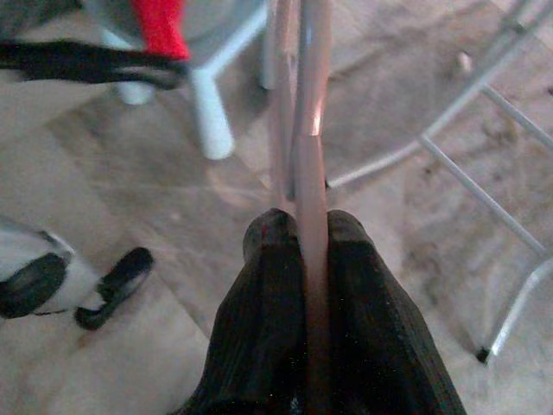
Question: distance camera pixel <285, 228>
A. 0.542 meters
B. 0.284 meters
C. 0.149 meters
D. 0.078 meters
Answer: D.

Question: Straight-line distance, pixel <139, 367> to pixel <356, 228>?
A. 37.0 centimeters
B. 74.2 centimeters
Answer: B.

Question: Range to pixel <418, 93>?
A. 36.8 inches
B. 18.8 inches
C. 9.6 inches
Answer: A.

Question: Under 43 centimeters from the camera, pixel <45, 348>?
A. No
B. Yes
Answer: A.

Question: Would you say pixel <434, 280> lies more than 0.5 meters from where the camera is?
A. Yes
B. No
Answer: A.

